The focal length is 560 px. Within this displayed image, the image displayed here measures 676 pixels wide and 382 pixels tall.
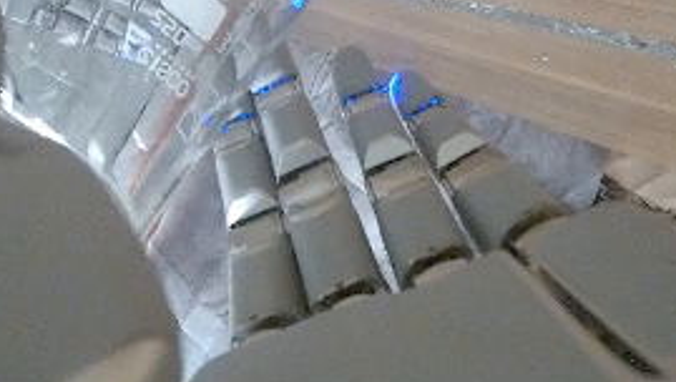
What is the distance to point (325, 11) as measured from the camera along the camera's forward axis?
588mm

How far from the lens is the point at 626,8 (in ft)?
0.90

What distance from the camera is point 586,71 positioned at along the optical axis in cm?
38.2

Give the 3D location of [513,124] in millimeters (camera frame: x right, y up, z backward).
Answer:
(195, 69, -623)

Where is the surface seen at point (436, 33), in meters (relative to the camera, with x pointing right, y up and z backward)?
(0.084, 0.124, -0.474)

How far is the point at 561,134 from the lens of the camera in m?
0.58

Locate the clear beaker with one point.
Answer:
(111, 18)

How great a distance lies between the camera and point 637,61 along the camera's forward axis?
326 millimetres

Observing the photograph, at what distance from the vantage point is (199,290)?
85.6 cm

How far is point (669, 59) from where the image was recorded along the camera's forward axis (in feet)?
0.99

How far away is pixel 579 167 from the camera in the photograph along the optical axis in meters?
0.57
